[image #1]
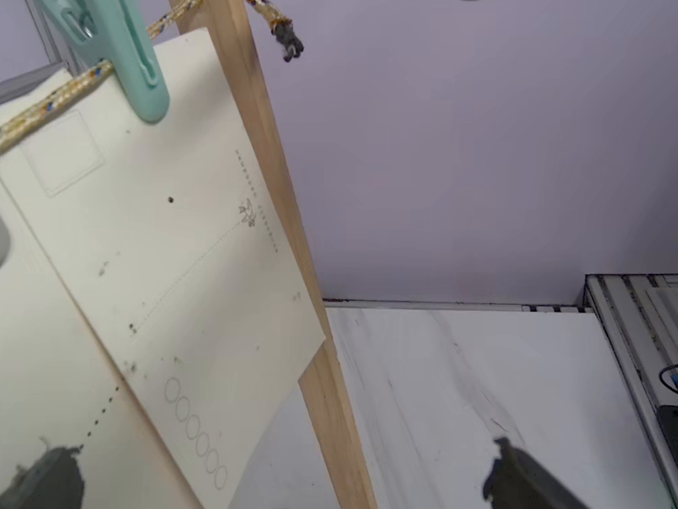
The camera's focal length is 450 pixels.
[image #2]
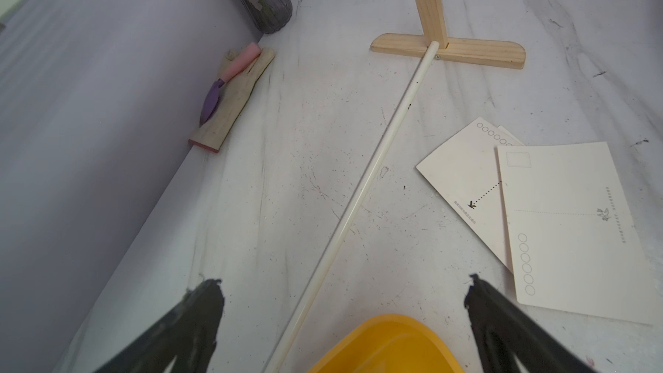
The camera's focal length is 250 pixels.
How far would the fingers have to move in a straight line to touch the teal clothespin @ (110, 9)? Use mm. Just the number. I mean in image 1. 121
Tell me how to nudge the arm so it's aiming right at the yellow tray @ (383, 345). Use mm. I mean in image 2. 33 to the right; 172 down
